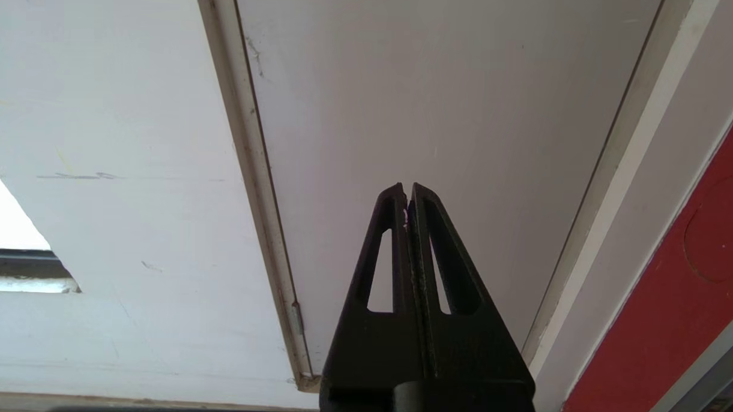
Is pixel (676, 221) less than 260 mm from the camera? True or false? False
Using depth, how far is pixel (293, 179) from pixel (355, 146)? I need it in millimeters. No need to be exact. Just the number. 122
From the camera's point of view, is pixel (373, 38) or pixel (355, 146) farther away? pixel (355, 146)
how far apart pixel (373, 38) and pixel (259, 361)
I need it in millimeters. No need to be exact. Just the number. 790
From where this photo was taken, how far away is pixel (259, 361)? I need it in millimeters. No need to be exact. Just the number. 942
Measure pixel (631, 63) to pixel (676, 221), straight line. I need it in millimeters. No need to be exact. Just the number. 254
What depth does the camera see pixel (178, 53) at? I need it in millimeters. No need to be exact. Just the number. 496
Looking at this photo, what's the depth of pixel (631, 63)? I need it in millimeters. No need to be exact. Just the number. 490
